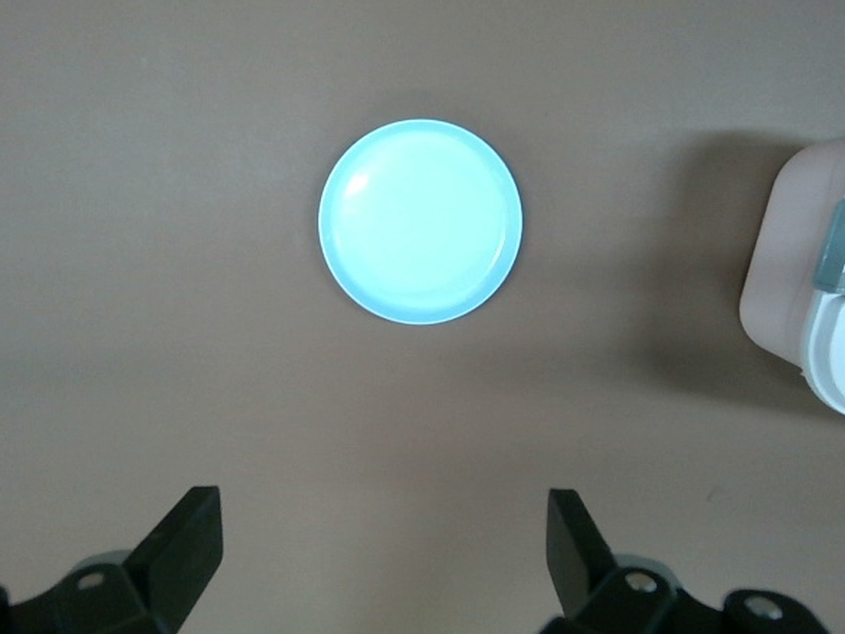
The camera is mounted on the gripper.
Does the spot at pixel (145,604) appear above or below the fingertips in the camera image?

below

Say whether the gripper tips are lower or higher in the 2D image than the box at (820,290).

lower

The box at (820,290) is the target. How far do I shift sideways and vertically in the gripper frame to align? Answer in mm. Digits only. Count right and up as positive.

293, 56

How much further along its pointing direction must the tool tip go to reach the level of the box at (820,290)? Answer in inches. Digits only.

9

